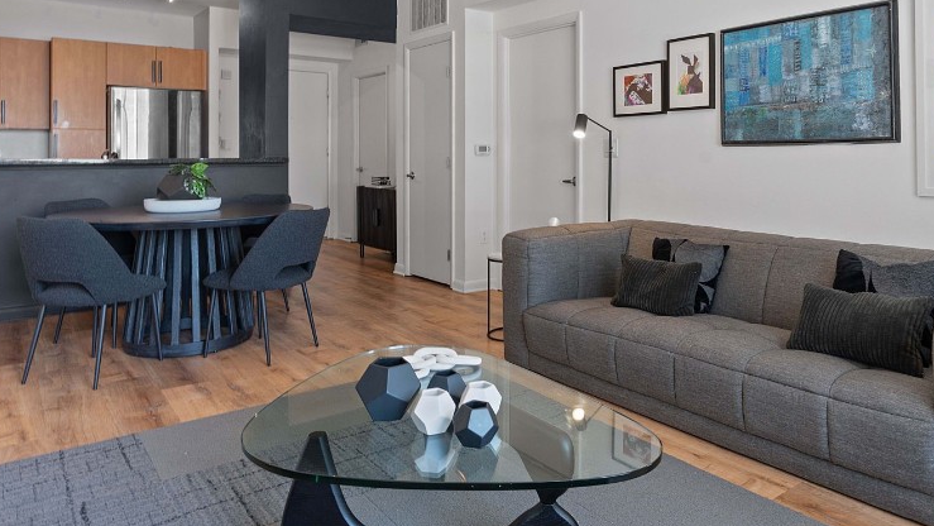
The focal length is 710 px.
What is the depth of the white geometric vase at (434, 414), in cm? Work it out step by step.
Edge pixels: (433, 388), (433, 436)
Physical size: about 12.5 cm
Size in the image = 436 - 388 = 48 px
Distance = focal length * physical size / size in the image = 710 * 12.5 / 48 = 184.9 cm
